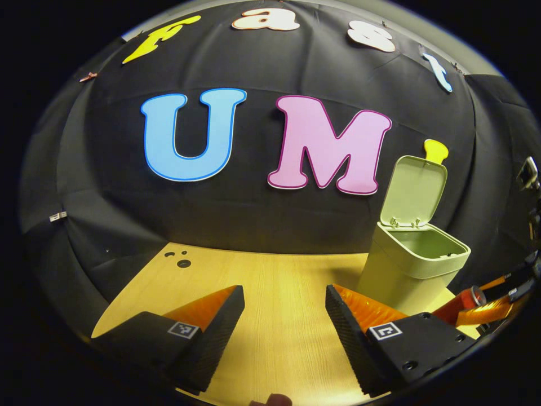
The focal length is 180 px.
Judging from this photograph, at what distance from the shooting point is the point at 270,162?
0.492 m

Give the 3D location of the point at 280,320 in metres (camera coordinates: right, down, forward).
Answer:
(0.019, 0.331, 0.362)

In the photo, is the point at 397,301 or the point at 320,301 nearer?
the point at 397,301

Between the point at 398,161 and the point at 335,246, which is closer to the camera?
the point at 398,161

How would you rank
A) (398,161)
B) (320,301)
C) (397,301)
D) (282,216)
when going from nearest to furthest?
(397,301), (398,161), (320,301), (282,216)

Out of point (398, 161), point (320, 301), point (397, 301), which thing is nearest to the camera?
point (397, 301)

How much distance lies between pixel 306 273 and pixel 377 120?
0.613 m

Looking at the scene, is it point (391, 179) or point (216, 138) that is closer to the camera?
point (391, 179)

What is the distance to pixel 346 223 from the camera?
58.1 cm

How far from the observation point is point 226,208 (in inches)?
21.77

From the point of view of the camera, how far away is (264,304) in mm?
418

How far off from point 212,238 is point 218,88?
1.806ft

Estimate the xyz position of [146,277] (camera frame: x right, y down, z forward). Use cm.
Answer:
(-41.3, 27.1, 44.0)

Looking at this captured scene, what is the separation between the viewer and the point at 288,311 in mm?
393

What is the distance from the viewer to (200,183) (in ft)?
1.680

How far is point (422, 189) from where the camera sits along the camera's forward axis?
0.340 m

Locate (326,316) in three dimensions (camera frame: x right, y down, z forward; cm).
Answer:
(13.9, 33.8, 37.0)

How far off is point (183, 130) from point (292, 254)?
24.22 inches

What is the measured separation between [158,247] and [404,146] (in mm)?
1034

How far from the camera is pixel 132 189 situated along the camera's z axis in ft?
1.650

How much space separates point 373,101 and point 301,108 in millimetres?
239

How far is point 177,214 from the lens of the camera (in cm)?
56.3

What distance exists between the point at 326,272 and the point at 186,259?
50.7cm
